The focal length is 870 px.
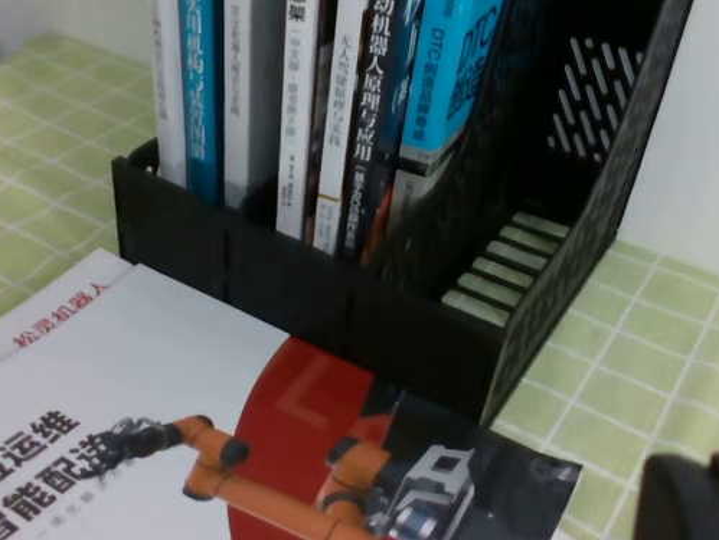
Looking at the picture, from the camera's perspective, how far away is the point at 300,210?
0.47m

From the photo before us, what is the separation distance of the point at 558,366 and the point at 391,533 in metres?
0.19

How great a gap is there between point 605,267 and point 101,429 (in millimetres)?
368

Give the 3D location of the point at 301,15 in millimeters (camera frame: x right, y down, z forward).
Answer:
(-28, -123, 421)

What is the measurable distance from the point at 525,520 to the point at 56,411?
0.765 ft

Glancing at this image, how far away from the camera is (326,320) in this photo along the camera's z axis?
0.47 meters

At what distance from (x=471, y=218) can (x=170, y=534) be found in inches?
11.78

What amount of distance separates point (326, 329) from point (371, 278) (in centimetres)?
5.0

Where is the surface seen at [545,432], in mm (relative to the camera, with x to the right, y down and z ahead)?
(105, 92, 495)

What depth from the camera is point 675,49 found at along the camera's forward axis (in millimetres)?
565

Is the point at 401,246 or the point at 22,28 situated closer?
the point at 401,246

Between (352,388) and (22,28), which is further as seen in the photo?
(22,28)

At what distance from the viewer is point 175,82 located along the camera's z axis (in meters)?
0.49

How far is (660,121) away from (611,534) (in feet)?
0.98

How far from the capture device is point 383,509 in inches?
15.80

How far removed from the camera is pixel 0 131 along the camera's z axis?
0.68 m

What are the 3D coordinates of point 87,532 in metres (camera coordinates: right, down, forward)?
(-0.119, 0.115, 0.380)

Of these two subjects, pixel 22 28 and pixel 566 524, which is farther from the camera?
pixel 22 28

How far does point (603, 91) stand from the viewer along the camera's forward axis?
2.008ft

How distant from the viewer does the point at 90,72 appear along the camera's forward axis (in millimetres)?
765

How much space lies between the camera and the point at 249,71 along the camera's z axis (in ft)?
1.51
